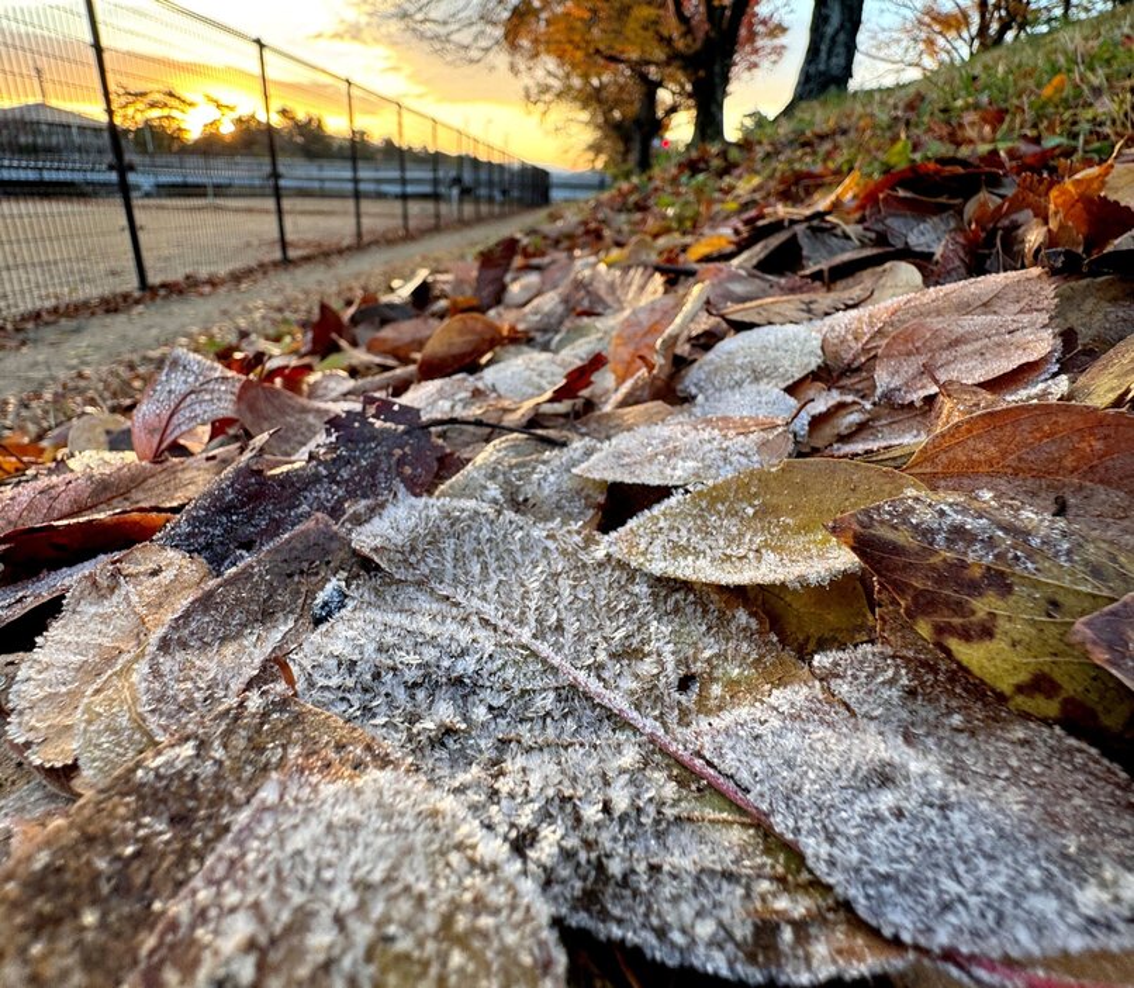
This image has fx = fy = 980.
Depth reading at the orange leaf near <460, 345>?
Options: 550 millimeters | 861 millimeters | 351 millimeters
550 millimeters
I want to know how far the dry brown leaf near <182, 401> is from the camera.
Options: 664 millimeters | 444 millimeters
444 millimeters
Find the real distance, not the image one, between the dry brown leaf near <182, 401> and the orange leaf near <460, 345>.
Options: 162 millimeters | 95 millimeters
162 millimeters
